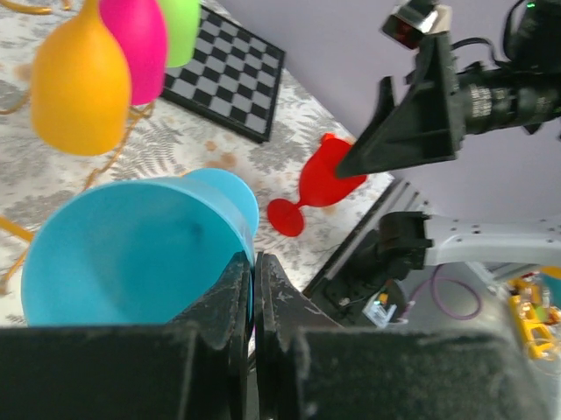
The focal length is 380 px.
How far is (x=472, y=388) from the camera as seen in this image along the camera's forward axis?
0.102 ft

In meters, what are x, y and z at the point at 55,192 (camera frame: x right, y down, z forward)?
(-0.294, -0.022, 0.476)

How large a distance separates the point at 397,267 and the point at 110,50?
45.8 centimetres

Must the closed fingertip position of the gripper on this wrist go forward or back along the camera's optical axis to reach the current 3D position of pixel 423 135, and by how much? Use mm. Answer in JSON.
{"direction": "forward", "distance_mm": 164}

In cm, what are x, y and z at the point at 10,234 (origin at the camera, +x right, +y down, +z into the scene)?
(-31.9, 2.8, 42.5)

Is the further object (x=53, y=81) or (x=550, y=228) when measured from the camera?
(x=550, y=228)

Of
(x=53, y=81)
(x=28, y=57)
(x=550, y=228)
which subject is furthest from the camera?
(x=28, y=57)

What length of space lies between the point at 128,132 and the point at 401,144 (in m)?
0.432

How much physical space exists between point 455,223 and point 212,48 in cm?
56.0

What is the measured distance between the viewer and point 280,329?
75 mm

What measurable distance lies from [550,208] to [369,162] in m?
0.633

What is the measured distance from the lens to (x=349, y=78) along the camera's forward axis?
2.748ft

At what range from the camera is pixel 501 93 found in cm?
33.6

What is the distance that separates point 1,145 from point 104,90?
0.287 metres

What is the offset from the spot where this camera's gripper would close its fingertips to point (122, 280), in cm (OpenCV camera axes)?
(-5.8, 1.0, 0.9)

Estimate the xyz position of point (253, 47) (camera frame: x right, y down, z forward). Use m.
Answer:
(-0.060, -0.359, 0.832)

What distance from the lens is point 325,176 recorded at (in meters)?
0.522

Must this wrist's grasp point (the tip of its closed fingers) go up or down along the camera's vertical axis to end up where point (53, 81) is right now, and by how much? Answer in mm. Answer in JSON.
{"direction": "up", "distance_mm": 118}

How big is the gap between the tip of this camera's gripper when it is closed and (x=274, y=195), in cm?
51.6

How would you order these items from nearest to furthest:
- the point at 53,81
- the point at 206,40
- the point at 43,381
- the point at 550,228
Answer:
the point at 43,381
the point at 53,81
the point at 550,228
the point at 206,40

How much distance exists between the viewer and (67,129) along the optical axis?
0.303m

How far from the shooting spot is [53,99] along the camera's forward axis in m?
0.284

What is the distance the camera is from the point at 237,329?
7.5cm

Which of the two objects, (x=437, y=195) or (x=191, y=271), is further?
(x=437, y=195)

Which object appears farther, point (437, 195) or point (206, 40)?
point (437, 195)

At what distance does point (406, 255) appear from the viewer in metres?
0.548

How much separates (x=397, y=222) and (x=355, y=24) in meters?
0.451
